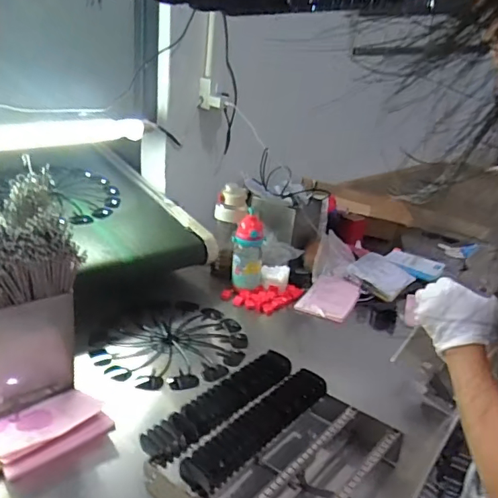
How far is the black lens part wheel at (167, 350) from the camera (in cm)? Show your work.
Edges: (88, 343), (248, 343)
Actual size: about 34.9 cm
Size in pixels = 248 - 88 = 160 px
Focal length: about 500 px
Depth = focal length * actual size / size in pixels = 500 * 34.9 / 160 = 109.1 cm
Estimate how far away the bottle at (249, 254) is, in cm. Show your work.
Edges: (250, 208), (246, 290)
Actual size: about 21.4 cm
Size in pixels = sqrt((250 - 246)^2 + (290 - 208)^2) = 82 px
Depth = focal length * actual size / size in pixels = 500 * 21.4 / 82 = 130.5 cm
